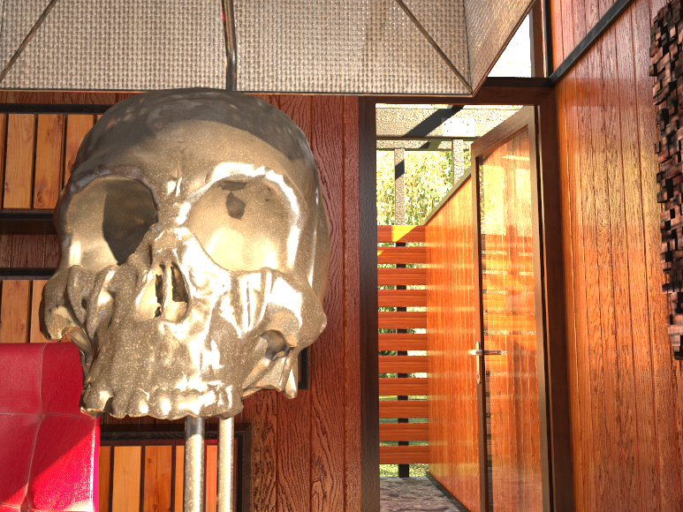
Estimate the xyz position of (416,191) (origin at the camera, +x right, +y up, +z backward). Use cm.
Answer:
(106, 92, -1105)

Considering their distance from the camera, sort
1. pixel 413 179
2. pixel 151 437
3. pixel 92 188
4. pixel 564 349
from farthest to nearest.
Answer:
pixel 413 179 → pixel 564 349 → pixel 151 437 → pixel 92 188

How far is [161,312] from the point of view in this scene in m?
0.28

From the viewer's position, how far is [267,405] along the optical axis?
2772 mm

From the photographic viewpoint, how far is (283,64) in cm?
52

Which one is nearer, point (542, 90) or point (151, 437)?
point (151, 437)

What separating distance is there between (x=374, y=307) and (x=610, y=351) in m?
0.83

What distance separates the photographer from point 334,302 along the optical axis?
2.83 m

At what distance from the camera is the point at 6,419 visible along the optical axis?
5.60ft

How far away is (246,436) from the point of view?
2553mm

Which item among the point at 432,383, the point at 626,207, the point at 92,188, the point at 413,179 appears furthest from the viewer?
the point at 413,179

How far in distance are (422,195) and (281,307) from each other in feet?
37.2

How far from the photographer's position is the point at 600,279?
2508 millimetres

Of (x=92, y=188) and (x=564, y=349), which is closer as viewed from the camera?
(x=92, y=188)

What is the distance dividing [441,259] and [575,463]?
2804mm

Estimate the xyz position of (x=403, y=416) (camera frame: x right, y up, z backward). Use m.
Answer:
(0.47, -1.22, -5.99)

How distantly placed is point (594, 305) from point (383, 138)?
2.90m

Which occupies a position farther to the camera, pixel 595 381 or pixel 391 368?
pixel 391 368

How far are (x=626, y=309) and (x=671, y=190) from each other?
1.72ft

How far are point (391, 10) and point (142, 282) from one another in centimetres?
31

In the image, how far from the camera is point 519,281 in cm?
313

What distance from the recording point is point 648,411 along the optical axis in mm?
2160

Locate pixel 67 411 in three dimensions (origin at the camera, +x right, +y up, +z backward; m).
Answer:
(-0.56, -0.32, -1.62)
